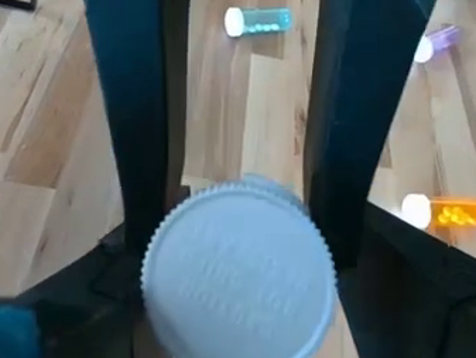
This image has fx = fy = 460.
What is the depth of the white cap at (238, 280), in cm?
6.7
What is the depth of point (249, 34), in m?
0.46
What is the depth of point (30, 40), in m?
0.40
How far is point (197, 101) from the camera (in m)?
0.40
